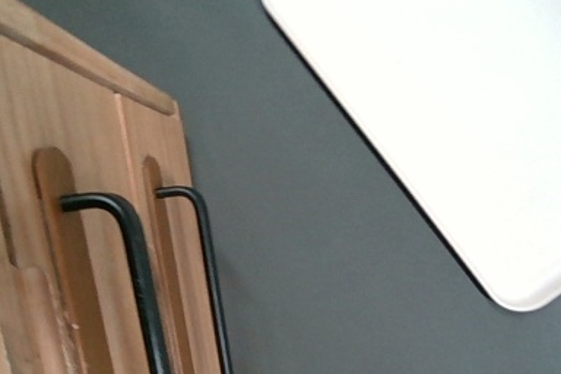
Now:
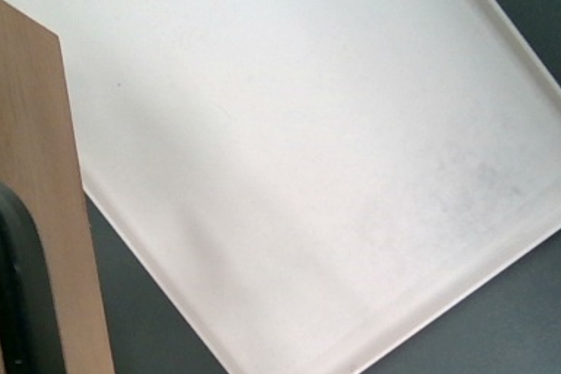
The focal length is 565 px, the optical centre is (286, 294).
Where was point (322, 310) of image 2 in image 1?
[549, 233]
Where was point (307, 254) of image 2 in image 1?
[540, 191]
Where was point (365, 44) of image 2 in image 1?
out of view
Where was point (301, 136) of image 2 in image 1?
[542, 102]
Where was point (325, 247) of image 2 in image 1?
[554, 186]
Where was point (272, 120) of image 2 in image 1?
[520, 90]
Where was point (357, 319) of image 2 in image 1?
out of view
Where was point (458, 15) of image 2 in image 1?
out of view
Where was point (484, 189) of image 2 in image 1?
out of view
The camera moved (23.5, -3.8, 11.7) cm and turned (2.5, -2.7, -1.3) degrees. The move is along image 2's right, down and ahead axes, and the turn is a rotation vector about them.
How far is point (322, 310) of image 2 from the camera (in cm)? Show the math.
Match in image 1: (549, 233)
Lens distortion: small
With the camera's turn undone = (549, 233) rotated by (-2.5, 2.7, 1.3) degrees = (582, 263)
Shift in x = 582 - 322 = 260 px
Pixels from centre = 582 - 286 = 296 px
Depth = (focal length × move right - pixels from centre × move ahead) / shift = (565 × 23.5 - 296 × 11.7) / 260 = (13277.5 - 3463.2) / 260 = 9814.3 / 260 = 37.7 cm
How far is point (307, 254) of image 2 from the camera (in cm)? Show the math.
Match in image 1: (540, 191)
Lens distortion: small
With the camera's turn undone = (540, 191) rotated by (-2.5, 2.7, 1.3) degrees = (573, 220)
Shift in x = 573 - 307 = 266 px
Pixels from centre = 573 - 286 = 287 px
Depth = (focal length × move right - pixels from centre × move ahead) / shift = (565 × 23.5 - 287 × 11.7) / 266 = (13277.5 - 3357.9) / 266 = 9919.6 / 266 = 37.3 cm
